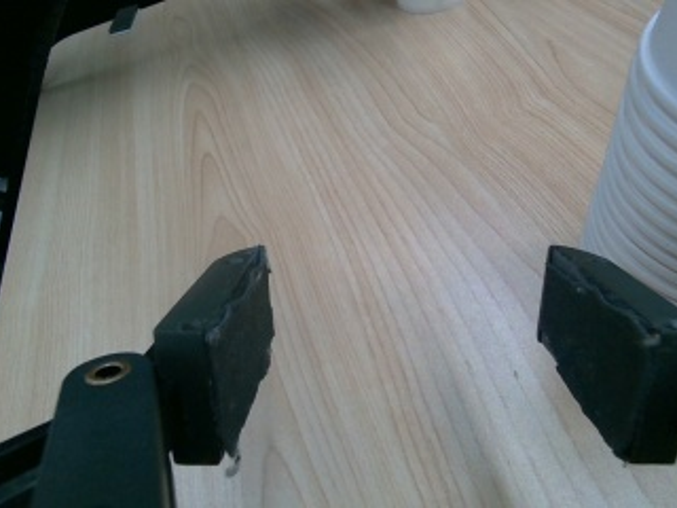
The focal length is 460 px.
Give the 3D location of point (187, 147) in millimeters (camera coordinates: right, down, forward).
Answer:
(-96, -68, 300)

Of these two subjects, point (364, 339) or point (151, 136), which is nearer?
point (364, 339)

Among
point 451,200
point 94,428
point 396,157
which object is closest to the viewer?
point 94,428

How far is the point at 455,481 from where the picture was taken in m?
0.149

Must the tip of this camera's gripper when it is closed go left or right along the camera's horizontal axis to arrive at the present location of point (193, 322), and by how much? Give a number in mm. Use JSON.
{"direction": "left", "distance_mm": 38}

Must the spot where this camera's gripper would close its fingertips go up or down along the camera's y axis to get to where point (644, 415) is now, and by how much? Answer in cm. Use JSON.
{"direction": "down", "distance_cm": 1.6}

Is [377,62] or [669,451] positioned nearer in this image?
[669,451]

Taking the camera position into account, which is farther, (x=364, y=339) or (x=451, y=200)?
(x=451, y=200)

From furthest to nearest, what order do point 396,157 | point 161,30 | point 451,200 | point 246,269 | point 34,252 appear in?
point 161,30 > point 34,252 > point 396,157 > point 451,200 > point 246,269

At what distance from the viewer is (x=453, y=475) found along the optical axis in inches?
5.93

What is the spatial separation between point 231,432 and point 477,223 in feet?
0.529

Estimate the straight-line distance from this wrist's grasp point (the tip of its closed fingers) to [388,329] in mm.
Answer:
81

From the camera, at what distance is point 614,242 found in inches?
5.06

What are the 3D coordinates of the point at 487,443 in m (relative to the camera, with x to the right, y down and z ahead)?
(0.051, 0.065, 0.154)

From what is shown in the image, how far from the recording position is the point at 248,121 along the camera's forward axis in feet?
0.986

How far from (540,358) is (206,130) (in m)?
0.245

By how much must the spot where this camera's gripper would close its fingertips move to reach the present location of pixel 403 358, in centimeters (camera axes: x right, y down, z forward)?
(0.9, 3.3, 6.8)

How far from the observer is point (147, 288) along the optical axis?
235 millimetres

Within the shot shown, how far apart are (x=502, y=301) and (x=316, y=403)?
85 millimetres

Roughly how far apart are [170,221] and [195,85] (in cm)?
13.4

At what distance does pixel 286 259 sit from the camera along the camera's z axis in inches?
8.83

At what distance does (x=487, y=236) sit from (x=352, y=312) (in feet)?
0.230

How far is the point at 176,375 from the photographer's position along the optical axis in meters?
0.071

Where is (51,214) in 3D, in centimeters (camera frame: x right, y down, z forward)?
(-17.5, -2.4, 29.2)

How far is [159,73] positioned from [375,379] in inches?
12.22

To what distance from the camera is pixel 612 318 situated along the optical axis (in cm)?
7.3

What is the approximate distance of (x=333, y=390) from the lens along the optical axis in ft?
0.587
